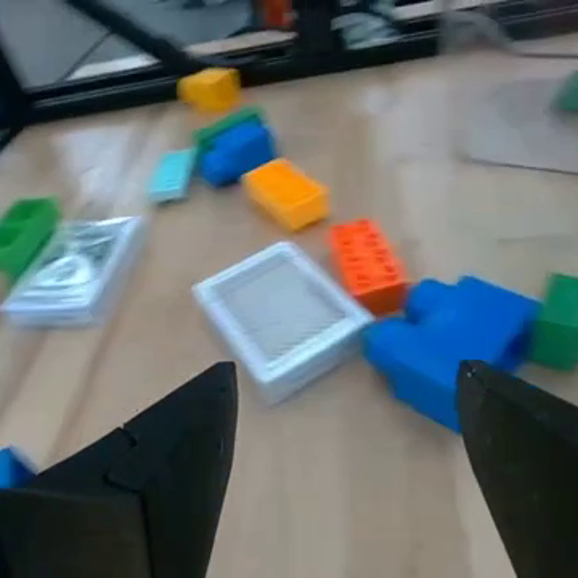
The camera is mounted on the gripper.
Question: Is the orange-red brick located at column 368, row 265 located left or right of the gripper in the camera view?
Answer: right

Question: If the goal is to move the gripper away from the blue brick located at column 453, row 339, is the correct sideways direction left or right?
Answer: left

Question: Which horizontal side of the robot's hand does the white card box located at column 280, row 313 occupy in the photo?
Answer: left

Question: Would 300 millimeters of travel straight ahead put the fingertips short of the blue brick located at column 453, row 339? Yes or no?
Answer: No.

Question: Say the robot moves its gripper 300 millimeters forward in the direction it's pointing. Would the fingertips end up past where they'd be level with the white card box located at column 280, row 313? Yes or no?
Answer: Yes.

